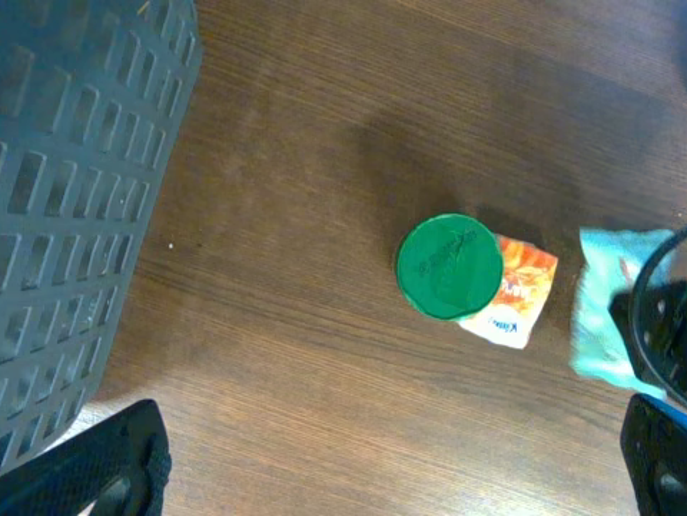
To be level with the orange packet near <503, 323>, the gripper must still advance 21.4 centimeters.
To be level with the green-lidded jar near <448, 257>, the gripper must still advance 18.7 centimeters.
Lining my fingers up with the orange packet near <503, 323> takes a sideways move of 7.7 centimeters to the right.
To bring the tool in line with the green-lidded jar near <448, 257>, nudge it right.
